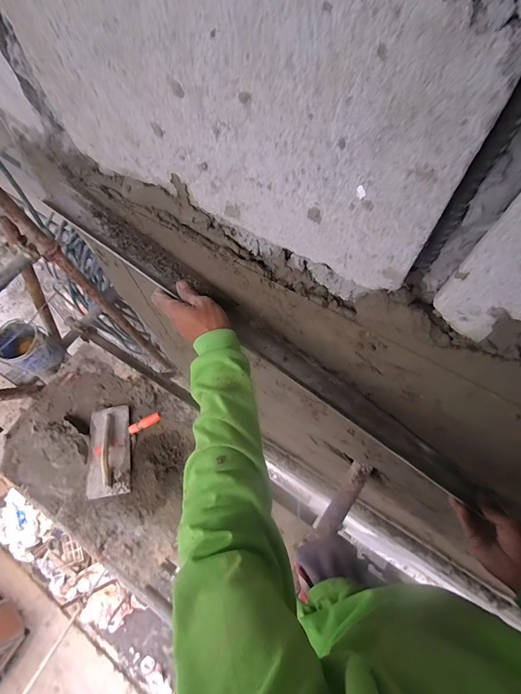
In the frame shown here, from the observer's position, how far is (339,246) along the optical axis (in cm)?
28.7

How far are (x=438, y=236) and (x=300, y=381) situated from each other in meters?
0.255

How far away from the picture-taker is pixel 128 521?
1172 millimetres

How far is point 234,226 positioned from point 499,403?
30.9 cm

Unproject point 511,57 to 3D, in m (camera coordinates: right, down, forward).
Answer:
(0.106, -0.122, 0.140)

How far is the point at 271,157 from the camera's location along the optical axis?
249 millimetres

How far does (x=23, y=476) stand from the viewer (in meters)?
1.237

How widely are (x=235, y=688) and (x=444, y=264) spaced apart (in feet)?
1.036

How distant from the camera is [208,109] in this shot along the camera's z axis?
24.6 cm

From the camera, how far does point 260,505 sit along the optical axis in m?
0.339

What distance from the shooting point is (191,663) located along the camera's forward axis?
22.1 centimetres

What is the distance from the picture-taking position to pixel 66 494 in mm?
1218

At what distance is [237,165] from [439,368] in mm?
256

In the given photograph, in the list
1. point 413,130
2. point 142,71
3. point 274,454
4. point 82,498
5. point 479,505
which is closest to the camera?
point 413,130

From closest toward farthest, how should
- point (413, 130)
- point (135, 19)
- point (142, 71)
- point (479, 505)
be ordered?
point (413, 130) < point (135, 19) < point (142, 71) < point (479, 505)

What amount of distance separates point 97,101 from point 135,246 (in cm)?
15.9

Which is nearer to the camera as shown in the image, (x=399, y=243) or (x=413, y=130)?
(x=413, y=130)

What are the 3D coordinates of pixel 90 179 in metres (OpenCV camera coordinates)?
(-0.216, -0.213, 0.425)

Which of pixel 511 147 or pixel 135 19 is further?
pixel 135 19

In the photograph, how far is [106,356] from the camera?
1461mm

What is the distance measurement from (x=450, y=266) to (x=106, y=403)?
1358 mm

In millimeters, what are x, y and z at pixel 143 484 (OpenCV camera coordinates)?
(-429, 503, 1218)

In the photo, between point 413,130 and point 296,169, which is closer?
point 413,130
